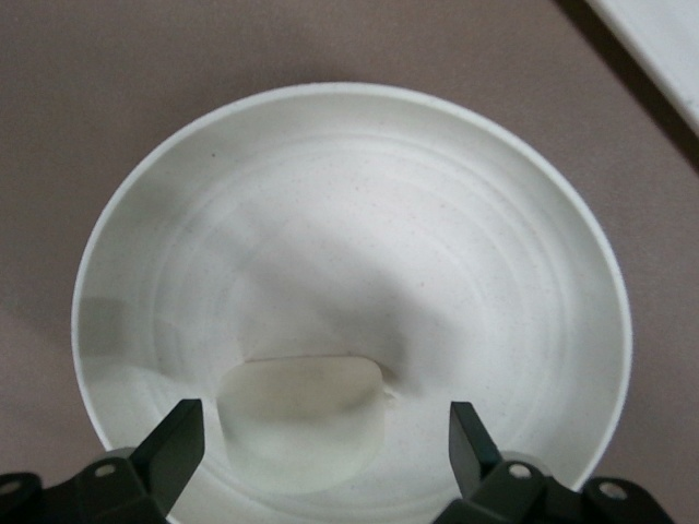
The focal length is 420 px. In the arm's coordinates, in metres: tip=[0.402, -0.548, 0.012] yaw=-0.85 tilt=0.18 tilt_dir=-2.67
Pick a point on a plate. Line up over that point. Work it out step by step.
Plate: at (359, 207)
Where the gripper would land: (326, 426)
Offset right in the picture ≈ 0.014 m
Offset up in the picture ≈ 0.082 m
Picture right, in the arm's axes = (cos(yaw), sin(yaw)) = (cos(-0.85), sin(-0.85)) = (0.660, -0.751)
Picture up, in the arm's axes = (-sin(yaw), cos(yaw)) = (0.751, 0.660)
Move = offset right · picture right + offset up · picture up = 0.014 · (0.660, -0.751) + 0.082 · (0.751, 0.660) = (0.071, 0.044) m
Goal = tip + move = (0.402, -0.548) + (0.071, 0.044) = (0.473, -0.504) m
Length of the move = √(0.071² + 0.044²) = 0.084 m
Lined up already (within 0.02 m)? 0.084 ≥ 0.02, so no
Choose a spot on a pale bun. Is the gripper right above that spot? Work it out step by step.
Pale bun: at (304, 420)
Where the gripper would land: (326, 426)
Offset right in the picture ≈ -0.008 m
Offset up in the picture ≈ 0.007 m
Picture right, in the arm's axes = (cos(yaw), sin(yaw)) = (cos(-0.85), sin(-0.85)) = (0.660, -0.751)
Picture up, in the arm's axes = (-sin(yaw), cos(yaw)) = (0.751, 0.660)
Move = offset right · picture right + offset up · picture up = -0.008 · (0.660, -0.751) + 0.007 · (0.751, 0.660) = (0.000, 0.011) m
Goal = tip + move = (0.402, -0.548) + (0.000, 0.011) = (0.402, -0.537) m
Length of the move = √(0.000² + 0.011²) = 0.011 m
Lined up (within 0.02 m)? 0.011 < 0.02, so yes
